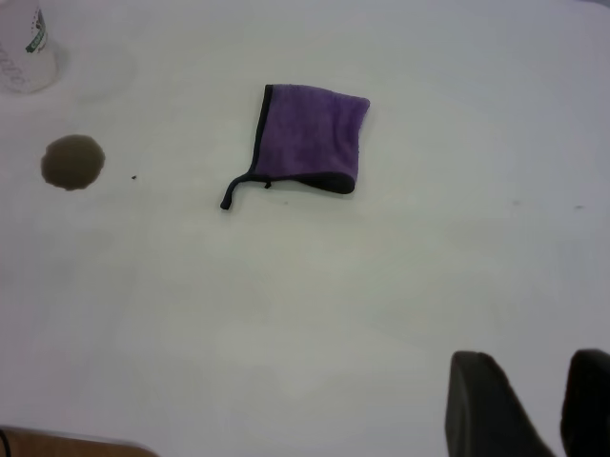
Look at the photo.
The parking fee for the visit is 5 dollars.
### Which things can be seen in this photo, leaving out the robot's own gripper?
Folded cloth, round brown object, white cup, pale tabletop

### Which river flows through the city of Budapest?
The Danube flows through Budapest.

### What's the distance from my viewpoint to the rag at <313, 137>? A rough figure will do. Use a full sentence.
From where the picture was taken, the rag at <313, 137> is about 58 cm away.

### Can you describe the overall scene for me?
The camera looks down on a pale, mostly empty tabletop with a folded purple cloth with dark trim near the top middle. A round brown object and part of a white cup are on the left. Two dark gripper fingers reach in at the lower right.

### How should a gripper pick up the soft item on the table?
Pinch a raised fold or edge and lift gently

### Could you tell me how far apart the rag at <313, 137> and pixel <390, 401> really are? A rough figure will do. Use a full sentence.
The estimated distance from pixel <390, 401> to the rag at <313, 137> is 26 cm.

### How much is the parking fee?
5 dollars

